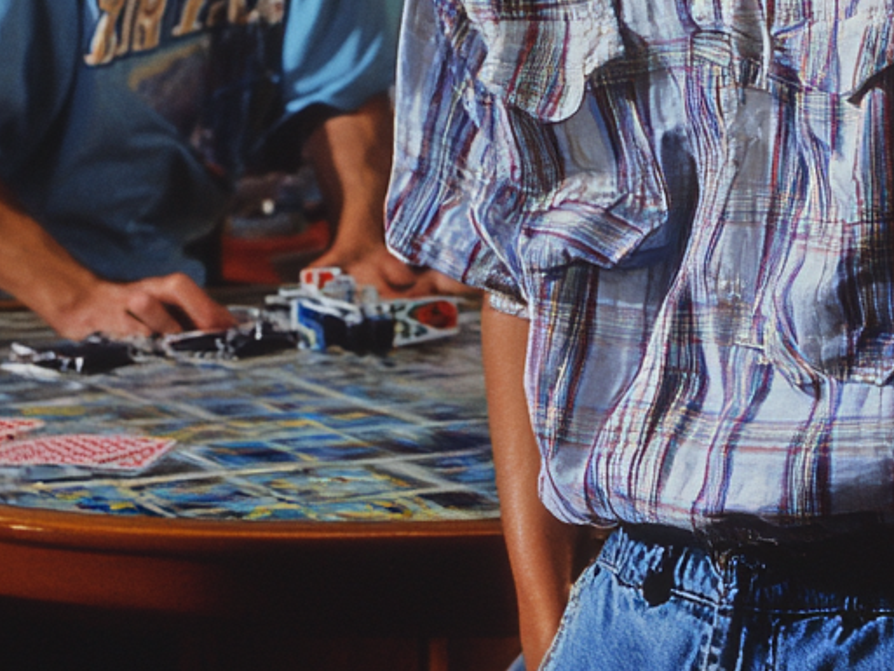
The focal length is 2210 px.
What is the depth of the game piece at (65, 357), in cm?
221.9
